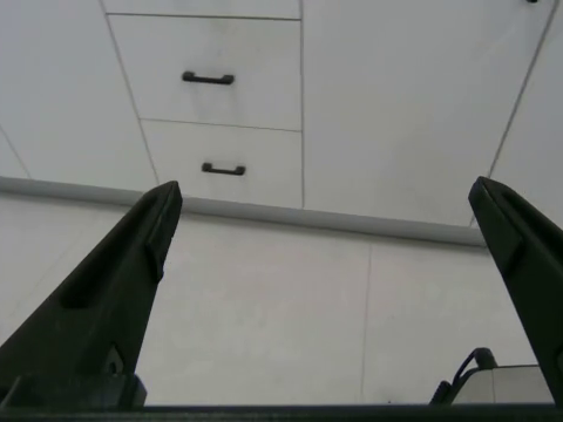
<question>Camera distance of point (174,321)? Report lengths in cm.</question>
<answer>83.9 cm</answer>
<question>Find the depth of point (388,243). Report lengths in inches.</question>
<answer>38.2 in</answer>
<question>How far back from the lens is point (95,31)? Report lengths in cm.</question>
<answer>77.0 cm</answer>
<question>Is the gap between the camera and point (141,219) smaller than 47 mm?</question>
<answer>No</answer>
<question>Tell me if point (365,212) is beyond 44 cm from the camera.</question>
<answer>Yes</answer>
